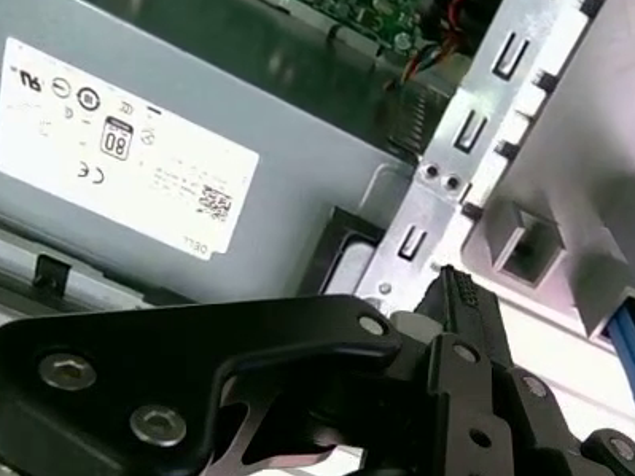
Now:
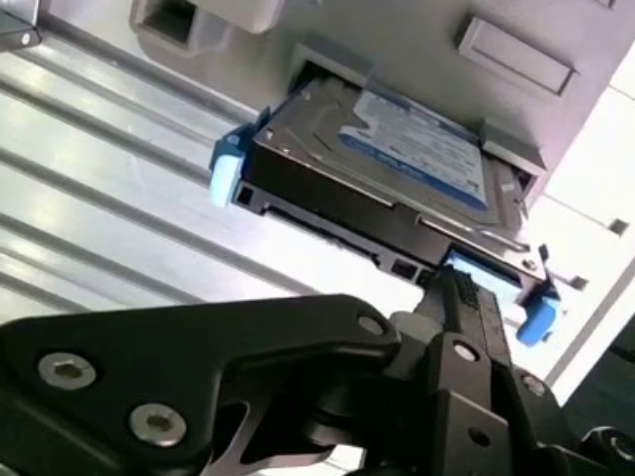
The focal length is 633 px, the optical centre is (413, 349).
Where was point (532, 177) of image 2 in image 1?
out of view
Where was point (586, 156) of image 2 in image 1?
out of view
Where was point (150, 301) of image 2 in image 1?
hidden
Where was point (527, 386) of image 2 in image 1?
on the gripper
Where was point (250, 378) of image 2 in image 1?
on the gripper
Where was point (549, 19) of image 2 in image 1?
out of view
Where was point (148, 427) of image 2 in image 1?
on the gripper
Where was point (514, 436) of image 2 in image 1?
on the gripper
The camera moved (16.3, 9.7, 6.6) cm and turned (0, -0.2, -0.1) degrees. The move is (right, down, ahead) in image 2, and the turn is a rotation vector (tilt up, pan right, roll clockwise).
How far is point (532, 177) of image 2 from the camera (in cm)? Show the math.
In image 1: out of view, so can't triangulate
Depth: about 29.5 cm
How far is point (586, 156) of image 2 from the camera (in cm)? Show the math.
In image 1: out of view, so can't triangulate
Depth: about 33.2 cm
